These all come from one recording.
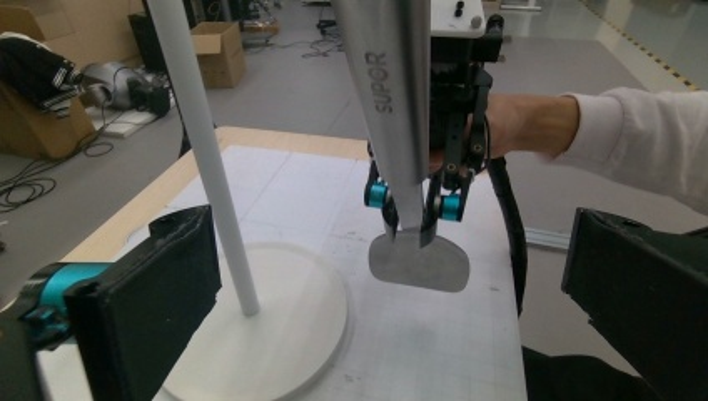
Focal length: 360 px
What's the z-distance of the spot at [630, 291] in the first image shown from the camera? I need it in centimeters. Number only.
7

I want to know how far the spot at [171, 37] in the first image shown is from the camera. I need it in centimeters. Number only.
21

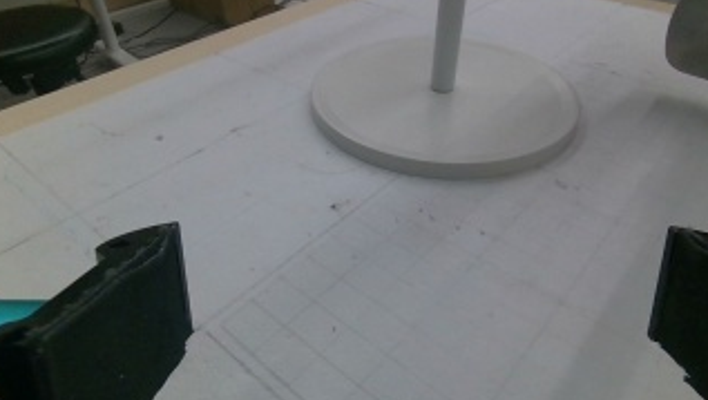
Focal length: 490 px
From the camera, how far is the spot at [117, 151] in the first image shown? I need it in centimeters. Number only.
188

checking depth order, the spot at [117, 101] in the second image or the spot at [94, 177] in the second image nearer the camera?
spot at [94, 177] in the second image

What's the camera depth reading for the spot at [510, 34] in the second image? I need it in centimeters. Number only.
51

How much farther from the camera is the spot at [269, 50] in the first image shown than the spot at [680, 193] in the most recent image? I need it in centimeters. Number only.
268

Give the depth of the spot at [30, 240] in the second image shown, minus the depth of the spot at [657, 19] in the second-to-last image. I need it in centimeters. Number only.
-286

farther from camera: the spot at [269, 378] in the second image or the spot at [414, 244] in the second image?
spot at [414, 244] in the second image

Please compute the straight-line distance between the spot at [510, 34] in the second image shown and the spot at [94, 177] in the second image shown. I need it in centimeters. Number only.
41

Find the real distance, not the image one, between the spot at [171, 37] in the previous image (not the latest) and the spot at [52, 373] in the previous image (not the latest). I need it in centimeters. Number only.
36

